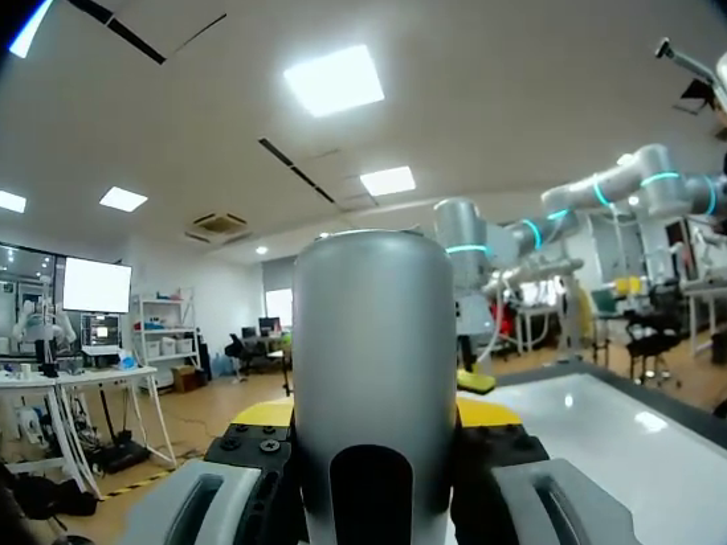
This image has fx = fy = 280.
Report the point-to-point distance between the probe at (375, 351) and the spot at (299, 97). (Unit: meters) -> 2.29 meters
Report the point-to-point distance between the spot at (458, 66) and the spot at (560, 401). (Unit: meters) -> 2.15 meters
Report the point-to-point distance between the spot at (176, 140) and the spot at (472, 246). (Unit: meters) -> 2.63 meters
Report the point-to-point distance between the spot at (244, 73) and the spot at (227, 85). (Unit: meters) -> 0.17 meters
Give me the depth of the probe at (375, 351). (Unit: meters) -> 0.07 meters
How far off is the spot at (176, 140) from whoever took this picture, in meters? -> 1.92 meters
